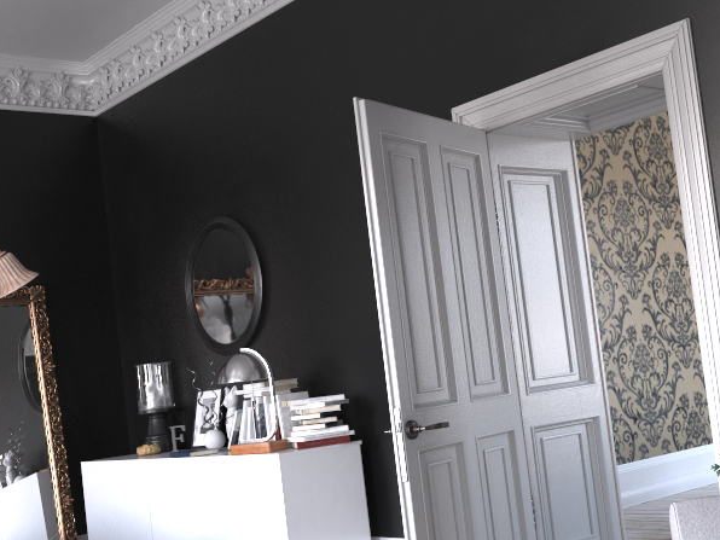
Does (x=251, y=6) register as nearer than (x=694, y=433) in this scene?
Yes

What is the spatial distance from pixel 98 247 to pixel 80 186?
19.1 inches

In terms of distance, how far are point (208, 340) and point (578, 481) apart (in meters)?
2.86

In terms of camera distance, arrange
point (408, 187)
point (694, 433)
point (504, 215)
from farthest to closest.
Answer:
point (694, 433) > point (504, 215) > point (408, 187)

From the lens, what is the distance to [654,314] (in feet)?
29.2

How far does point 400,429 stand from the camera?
4.31 metres

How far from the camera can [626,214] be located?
8859 millimetres

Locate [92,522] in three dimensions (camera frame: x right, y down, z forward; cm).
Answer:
(-183, 173, 732)

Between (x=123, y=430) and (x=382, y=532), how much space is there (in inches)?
118

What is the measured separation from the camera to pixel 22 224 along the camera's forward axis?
8002mm

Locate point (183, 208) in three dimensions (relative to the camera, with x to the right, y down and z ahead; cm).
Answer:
(-124, -43, 755)

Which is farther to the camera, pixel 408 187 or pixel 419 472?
pixel 408 187

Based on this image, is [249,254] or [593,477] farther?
[249,254]

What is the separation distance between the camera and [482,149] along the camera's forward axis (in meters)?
5.25

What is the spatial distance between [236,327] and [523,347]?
235 cm

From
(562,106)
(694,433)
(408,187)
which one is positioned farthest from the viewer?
(694,433)

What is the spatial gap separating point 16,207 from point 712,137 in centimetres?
539

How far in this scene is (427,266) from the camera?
15.4ft

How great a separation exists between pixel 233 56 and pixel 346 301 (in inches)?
75.5

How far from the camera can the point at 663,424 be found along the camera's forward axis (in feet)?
28.7

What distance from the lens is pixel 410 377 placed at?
14.5ft

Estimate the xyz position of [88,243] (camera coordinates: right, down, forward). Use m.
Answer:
(-2.09, -0.20, 8.32)

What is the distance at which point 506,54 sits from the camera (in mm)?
5199
